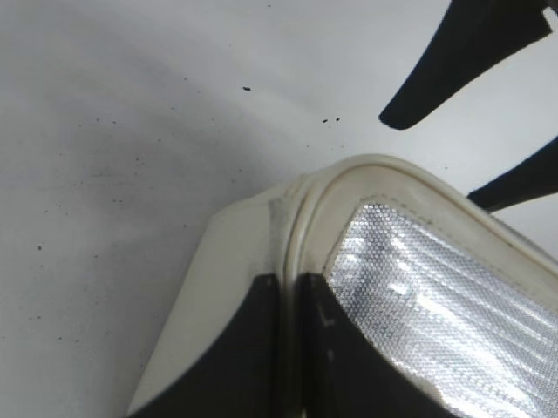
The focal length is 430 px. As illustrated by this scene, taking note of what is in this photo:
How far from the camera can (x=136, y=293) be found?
0.757 ft

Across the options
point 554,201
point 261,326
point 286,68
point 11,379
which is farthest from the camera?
point 554,201

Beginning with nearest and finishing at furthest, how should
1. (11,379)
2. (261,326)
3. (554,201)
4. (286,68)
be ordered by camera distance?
1. (261,326)
2. (11,379)
3. (286,68)
4. (554,201)

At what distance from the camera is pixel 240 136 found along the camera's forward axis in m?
0.254

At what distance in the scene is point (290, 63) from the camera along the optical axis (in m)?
0.268

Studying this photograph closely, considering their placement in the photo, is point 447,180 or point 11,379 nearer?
point 11,379

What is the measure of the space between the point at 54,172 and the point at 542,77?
1.096ft

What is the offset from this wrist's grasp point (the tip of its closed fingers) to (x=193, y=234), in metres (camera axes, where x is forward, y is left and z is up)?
(0.121, 0.050, 0.009)

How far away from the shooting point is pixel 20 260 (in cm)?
21.8

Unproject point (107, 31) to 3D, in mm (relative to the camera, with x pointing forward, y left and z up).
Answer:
(241, 95, 91)

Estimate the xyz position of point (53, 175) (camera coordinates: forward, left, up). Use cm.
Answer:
(22.6, 11.8, 1.0)

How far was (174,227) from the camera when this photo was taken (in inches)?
9.42

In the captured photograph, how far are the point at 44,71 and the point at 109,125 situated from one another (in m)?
0.043

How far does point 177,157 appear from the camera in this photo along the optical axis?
243 millimetres

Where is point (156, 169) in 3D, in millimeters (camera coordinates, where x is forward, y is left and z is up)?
(240, 68, 14)

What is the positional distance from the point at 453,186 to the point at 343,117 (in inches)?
3.54

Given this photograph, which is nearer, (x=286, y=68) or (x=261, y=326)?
(x=261, y=326)

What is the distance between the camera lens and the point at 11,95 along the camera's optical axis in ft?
0.738

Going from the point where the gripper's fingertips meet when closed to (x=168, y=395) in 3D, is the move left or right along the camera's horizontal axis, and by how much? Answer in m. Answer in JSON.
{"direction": "left", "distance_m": 0.019}

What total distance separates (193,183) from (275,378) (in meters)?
0.161

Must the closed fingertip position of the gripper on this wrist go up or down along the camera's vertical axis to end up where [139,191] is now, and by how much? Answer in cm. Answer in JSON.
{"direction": "up", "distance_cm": 3.4}

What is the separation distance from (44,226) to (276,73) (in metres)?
0.156

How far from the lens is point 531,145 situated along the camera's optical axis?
1.018ft

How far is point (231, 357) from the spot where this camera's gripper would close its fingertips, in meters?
0.043

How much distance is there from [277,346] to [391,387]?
3.7 centimetres

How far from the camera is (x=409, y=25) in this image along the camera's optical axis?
11.56 inches
